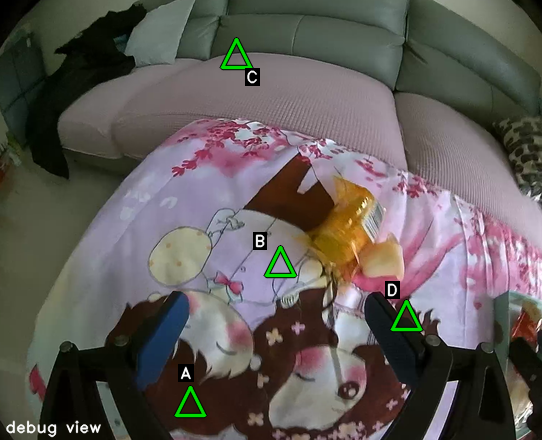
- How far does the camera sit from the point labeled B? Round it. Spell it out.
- Twenty centimetres
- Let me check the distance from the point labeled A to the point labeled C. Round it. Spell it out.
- Ninety-eight centimetres
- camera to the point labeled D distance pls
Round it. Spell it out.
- Seventeen centimetres
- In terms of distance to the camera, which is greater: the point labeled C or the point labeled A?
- The point labeled C
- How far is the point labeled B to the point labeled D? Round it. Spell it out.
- Fourteen centimetres
